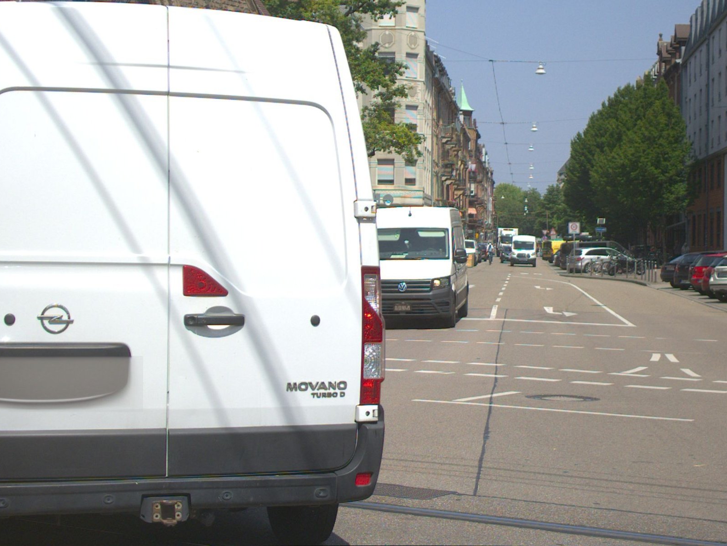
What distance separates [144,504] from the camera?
20.6 ft

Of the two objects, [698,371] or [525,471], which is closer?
[525,471]

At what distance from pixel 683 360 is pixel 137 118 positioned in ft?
57.8

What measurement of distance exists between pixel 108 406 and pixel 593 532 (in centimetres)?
315

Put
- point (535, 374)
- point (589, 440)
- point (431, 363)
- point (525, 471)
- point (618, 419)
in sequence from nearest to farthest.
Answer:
point (525, 471) < point (589, 440) < point (618, 419) < point (535, 374) < point (431, 363)

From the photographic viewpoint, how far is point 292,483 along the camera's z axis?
653 cm

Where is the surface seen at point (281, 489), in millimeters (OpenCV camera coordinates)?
(-341, 901, 6534)

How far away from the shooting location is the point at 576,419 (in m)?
14.2

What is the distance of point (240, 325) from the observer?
6.49 metres

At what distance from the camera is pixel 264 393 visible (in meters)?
6.52

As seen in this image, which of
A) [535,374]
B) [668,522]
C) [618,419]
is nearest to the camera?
[668,522]

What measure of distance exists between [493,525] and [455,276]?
77.2 feet

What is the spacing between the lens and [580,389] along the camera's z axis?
57.5 ft

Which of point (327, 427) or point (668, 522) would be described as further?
point (668, 522)

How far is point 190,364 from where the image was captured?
6443mm

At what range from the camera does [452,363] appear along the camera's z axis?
20.9 m

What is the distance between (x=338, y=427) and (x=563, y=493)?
3.27 meters

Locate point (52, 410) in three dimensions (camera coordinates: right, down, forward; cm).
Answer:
(-127, 55, 637)

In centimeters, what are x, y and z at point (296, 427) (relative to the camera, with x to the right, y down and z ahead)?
(-28, 65, 655)

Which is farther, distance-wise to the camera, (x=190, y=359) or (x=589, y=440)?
(x=589, y=440)

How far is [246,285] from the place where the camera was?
21.5 ft

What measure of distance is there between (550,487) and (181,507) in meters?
3.96

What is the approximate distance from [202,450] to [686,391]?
39.7 feet
